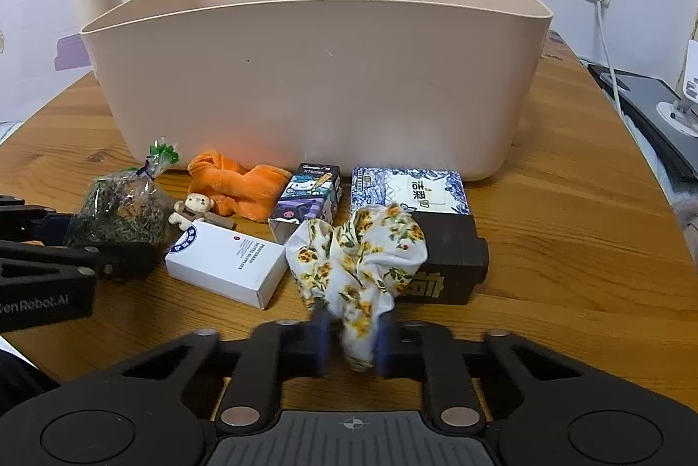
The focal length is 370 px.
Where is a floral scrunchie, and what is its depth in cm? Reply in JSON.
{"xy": [359, 264], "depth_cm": 12.7}
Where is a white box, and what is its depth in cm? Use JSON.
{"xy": [231, 264], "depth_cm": 17.2}
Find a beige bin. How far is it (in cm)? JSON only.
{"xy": [348, 63], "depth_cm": 17.0}
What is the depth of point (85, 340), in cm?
15.1
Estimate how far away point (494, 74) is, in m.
0.17
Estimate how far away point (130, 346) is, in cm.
15.2
